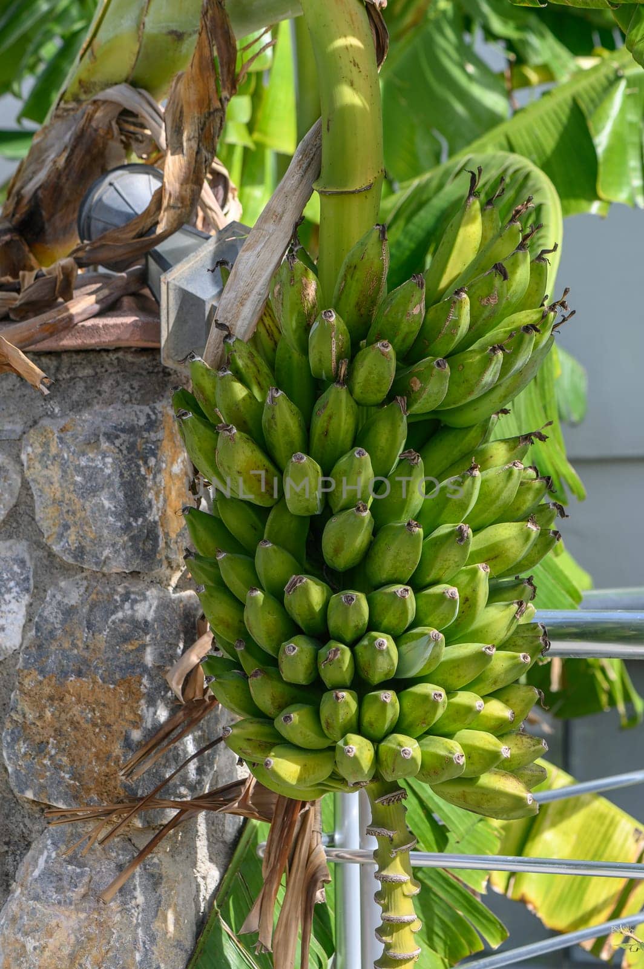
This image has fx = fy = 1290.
<question>Please work out how wide the banana bunch is.</question>
<answer>About 1.1ft.</answer>
<question>How long is the banana bunch from one end to the other?</question>
<answer>About 1.7ft.</answer>
<question>Out of the gray lamp fixture and the banana bunch, which is closer in?</question>
<answer>The banana bunch.</answer>
<question>Tell me how far into the scene the green banana @ x=456, y=245 sits, measured from the camera.</question>
<answer>About 4.1ft.</answer>
<question>Width of the gray lamp fixture please.</question>
<answer>About 0.5ft.</answer>
<question>Report the point-to-point distance between the gray lamp fixture @ x=169, y=260 and the green banana @ x=456, y=245.</question>
<answer>About 1.2ft.</answer>
